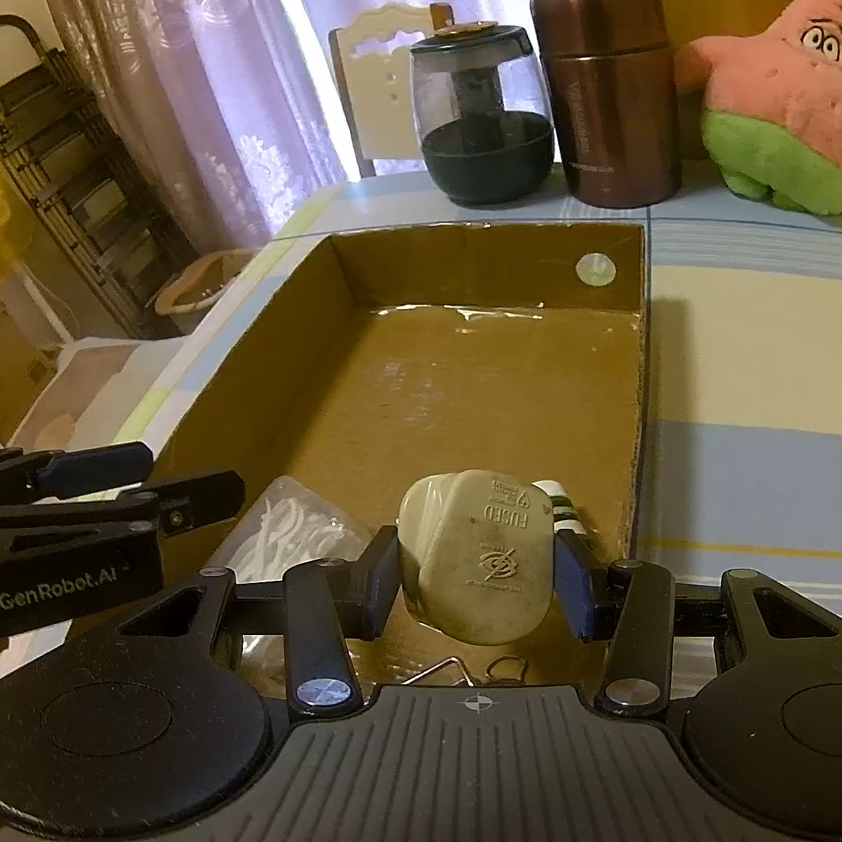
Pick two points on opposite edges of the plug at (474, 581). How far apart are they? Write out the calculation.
Physical size ≈ 4.4 cm
Endpoints: (474, 469), (474, 644)
Size in pixels = 644 − 469 = 175 px
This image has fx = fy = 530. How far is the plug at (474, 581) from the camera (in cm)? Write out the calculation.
Depth = focal length × physical size / size in pixels = 530 × 4.4 / 175 = 13.3 cm
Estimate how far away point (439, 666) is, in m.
0.20
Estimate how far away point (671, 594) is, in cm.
8.2
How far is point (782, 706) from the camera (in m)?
0.05
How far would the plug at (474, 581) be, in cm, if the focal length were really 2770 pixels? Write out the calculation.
Depth = focal length × physical size / size in pixels = 2770 × 4.4 / 175 = 69.6 cm
